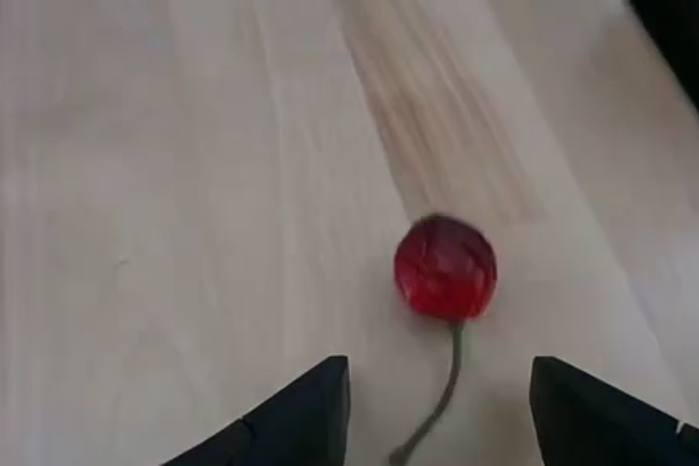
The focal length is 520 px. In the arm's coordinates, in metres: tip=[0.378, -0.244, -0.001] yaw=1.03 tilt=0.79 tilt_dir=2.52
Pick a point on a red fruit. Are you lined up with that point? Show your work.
Red fruit: at (445, 260)
Spot straight below the gripper: (426, 383)
Gap right in the picture ≈ 0.004 m
Gap up in the picture ≈ 0.026 m
Picture right, in the arm's axes = (cos(yaw), sin(yaw)) = (cos(1.03), sin(1.03)) = (0.515, 0.857)
Picture up, in the arm's axes = (-sin(yaw), cos(yaw)) = (-0.857, 0.515)
Move = gap right × picture right + gap up × picture up = 0.004 × (0.515, 0.857) + 0.026 × (-0.857, 0.515) = (-0.020, 0.017) m
Goal = tip + move = (0.378, -0.244) + (-0.020, 0.017) = (0.358, -0.227) m
Distance to move = √((-0.020)² + 0.017²) = 0.026 m
Lined up (within 0.02 m)? 0.026 ≥ 0.02, so no
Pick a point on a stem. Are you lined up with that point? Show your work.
Stem: at (399, 458)
Spot straight below the gripper: (426, 383)
Gap right in the picture ≈ -0.005 m
Gap up in the picture ≈ -0.016 m
Picture right, in the arm's axes = (cos(yaw), sin(yaw)) = (cos(1.03), sin(1.03)) = (0.515, 0.857)
Picture up, in the arm's axes = (-sin(yaw), cos(yaw)) = (-0.857, 0.515)
Move = gap right × picture right + gap up × picture up = -0.005 × (0.515, 0.857) + (-0.016) × (-0.857, 0.515) = (0.011, -0.013) m
Goal = tip + move = (0.378, -0.244) + (0.011, -0.013) = (0.389, -0.257) m
Distance to move = √(0.011² + (-0.013)²) = 0.017 m
Lined up (within 0.02 m)? 0.017 < 0.02, so yes
